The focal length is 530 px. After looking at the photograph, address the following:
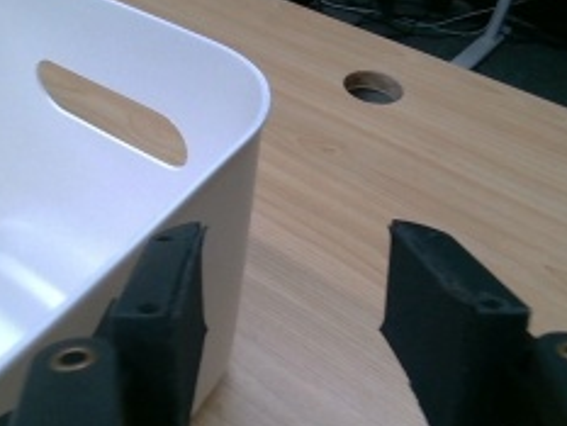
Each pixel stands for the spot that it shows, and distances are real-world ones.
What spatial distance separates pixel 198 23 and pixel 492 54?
1535 millimetres

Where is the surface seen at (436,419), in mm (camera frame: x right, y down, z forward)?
(23, 32, 81)

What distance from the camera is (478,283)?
77mm

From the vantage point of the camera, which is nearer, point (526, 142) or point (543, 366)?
point (543, 366)

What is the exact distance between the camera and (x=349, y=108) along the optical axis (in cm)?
41.4

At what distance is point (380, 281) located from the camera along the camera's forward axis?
11.88 inches

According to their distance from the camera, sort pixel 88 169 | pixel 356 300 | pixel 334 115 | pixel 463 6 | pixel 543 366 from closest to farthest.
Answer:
pixel 543 366
pixel 88 169
pixel 356 300
pixel 334 115
pixel 463 6

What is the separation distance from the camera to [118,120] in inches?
14.51

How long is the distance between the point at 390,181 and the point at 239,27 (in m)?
0.220

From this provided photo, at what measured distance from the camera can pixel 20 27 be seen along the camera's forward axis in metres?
0.222

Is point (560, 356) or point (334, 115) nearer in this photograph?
point (560, 356)

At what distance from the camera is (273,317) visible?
276mm

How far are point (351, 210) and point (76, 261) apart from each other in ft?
0.548

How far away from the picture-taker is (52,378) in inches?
2.35

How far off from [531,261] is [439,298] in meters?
0.277

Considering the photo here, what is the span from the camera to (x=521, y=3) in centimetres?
185.7

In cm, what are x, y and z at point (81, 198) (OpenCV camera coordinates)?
(-10.0, -0.7, 25.8)

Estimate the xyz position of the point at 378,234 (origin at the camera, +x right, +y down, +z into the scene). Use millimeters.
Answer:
(57, 13, 326)

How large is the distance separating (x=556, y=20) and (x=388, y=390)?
1.971m

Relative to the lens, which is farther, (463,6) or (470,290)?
(463,6)

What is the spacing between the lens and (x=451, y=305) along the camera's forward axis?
0.075m

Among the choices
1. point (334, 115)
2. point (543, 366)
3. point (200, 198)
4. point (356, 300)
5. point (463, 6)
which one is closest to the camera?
point (543, 366)

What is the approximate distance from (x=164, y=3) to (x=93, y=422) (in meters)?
0.506
